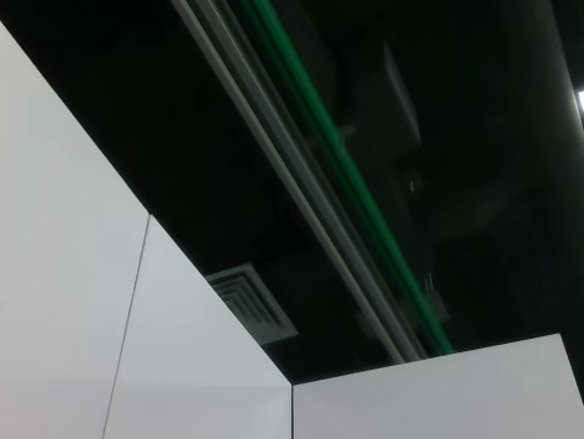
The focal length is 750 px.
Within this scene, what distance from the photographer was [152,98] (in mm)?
2366

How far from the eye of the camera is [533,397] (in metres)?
1.022

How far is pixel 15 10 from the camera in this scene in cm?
207.7

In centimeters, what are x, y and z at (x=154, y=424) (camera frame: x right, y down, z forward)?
(-13.5, 20.2, 74.6)

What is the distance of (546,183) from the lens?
302.3cm

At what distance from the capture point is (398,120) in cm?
274.3

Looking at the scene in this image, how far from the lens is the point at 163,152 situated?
2567 mm

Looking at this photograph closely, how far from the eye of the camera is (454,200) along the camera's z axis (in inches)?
121.20

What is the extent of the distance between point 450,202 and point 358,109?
2.136 ft

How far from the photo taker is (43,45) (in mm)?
2174

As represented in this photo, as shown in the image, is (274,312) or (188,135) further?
(274,312)

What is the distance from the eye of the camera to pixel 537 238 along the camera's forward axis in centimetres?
326.8

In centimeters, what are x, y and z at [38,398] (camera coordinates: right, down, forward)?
(-19.7, 13.9, 58.9)

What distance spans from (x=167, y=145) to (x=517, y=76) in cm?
123.2

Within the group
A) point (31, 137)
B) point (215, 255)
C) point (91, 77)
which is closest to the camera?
point (31, 137)

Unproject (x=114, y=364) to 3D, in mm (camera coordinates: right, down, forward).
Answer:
(-166, 135, 706)

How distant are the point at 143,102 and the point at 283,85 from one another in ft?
1.519

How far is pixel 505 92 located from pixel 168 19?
1238 mm

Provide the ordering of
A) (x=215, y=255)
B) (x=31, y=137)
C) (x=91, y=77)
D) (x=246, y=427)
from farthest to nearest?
(x=215, y=255), (x=91, y=77), (x=246, y=427), (x=31, y=137)

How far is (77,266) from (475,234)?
8.938ft

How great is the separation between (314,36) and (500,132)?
85.1 cm

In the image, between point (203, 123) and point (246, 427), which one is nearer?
point (246, 427)

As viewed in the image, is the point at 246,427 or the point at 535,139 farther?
the point at 535,139
